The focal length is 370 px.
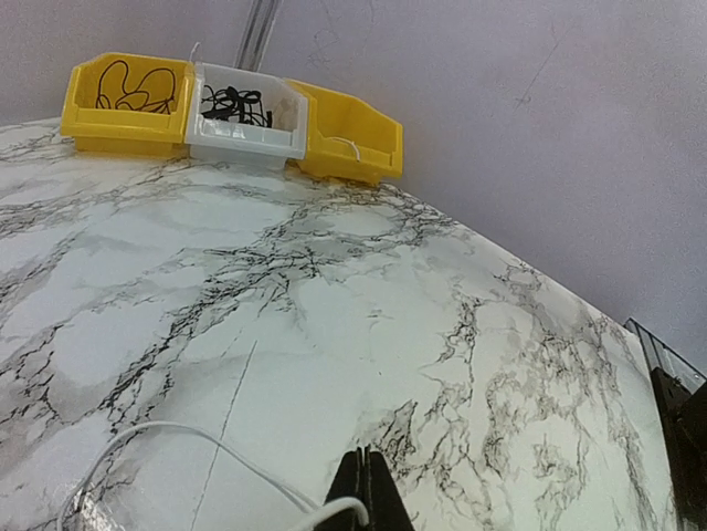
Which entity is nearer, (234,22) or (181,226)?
(181,226)

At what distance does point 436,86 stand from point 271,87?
0.22 m

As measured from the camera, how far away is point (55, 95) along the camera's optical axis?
0.33m

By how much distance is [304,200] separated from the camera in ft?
1.11

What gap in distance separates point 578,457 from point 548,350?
0.10 meters

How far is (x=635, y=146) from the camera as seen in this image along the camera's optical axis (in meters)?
0.35

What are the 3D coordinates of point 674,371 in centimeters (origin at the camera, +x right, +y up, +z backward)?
(38.9, -12.1, -33.8)

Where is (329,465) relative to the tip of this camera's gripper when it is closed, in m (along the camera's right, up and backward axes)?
(-0.014, -0.025, -0.046)

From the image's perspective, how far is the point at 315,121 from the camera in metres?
0.36

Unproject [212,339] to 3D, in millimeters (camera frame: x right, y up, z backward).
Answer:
(-72, -32, -171)

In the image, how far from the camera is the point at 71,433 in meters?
0.10

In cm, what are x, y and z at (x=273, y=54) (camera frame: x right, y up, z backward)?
(-15.0, 37.6, -55.7)

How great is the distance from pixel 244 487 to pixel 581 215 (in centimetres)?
46.6

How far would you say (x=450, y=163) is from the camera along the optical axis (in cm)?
48.2

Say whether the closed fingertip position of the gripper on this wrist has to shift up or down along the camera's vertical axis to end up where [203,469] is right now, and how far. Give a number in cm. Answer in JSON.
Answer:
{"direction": "down", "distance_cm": 2.0}

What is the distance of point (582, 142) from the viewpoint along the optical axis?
38.5 cm

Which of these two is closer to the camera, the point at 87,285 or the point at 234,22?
the point at 87,285

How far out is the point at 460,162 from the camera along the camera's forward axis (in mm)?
474

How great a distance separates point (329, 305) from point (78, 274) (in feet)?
0.49

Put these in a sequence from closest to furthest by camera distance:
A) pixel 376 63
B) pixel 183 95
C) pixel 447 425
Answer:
pixel 447 425 → pixel 183 95 → pixel 376 63

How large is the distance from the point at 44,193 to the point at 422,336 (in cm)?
29.6

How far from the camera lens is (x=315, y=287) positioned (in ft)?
0.78

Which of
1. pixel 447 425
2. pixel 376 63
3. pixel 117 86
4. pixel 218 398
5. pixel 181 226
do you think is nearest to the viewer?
pixel 218 398

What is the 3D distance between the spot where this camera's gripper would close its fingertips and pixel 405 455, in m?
0.07

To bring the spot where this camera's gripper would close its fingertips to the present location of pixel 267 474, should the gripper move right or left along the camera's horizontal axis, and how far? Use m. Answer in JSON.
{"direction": "left", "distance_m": 0.036}

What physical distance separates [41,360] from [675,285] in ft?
2.02

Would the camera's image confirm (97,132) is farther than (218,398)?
Yes
